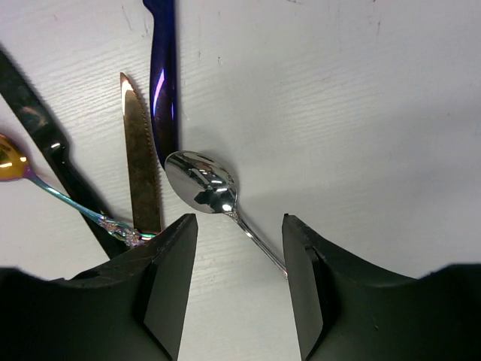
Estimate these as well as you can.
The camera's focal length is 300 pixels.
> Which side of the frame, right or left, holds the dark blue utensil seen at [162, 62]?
left
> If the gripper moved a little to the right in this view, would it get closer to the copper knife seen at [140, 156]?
no
